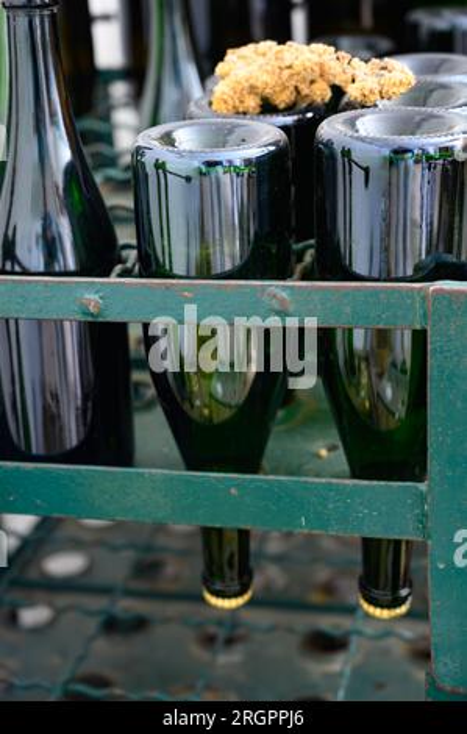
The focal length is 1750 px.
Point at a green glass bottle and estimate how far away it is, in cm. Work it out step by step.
Location: (214, 238)
Endpoints: (210, 121), (228, 608)
Apparent size = sqrt((228 - 210)^2 + (608 - 121)^2) = 487 px
Actual size ≈ 29.0 cm
Distance = focal length * actual size / apparent size = 1750 * 29.0 / 487 = 104.2 cm
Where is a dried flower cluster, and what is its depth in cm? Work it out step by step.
Location: (302, 77)
Endpoints: (219, 80), (413, 75)
Apparent size = sqrt((413 - 219)^2 + (80 - 75)^2) = 194 px
Actual size ≈ 12.4 cm
Distance = focal length * actual size / apparent size = 1750 * 12.4 / 194 = 111.9 cm
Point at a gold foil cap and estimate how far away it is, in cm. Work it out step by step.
Location: (385, 612)
Endpoints: (363, 609), (408, 611)
Apparent size = sqrt((408 - 363)^2 + (611 - 609)^2) = 45 px
Actual size ≈ 3.0 cm
Distance = focal length * actual size / apparent size = 1750 * 3.0 / 45 = 116.7 cm
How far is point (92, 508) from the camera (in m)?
1.079
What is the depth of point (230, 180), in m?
1.010
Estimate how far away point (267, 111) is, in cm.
114.0
